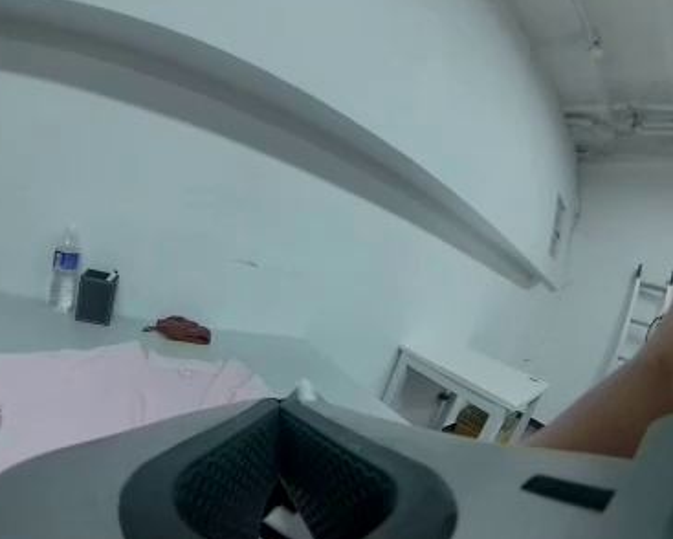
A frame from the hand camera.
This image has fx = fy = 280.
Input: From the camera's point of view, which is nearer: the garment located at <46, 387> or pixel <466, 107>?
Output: The garment located at <46, 387>
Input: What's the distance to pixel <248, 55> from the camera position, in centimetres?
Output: 55.0 centimetres
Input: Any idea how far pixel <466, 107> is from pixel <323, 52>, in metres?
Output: 0.764 metres
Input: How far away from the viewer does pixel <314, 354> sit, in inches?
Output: 34.9 inches
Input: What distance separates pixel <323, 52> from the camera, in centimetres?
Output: 66.9 centimetres
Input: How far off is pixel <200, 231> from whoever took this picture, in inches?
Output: 28.1 inches
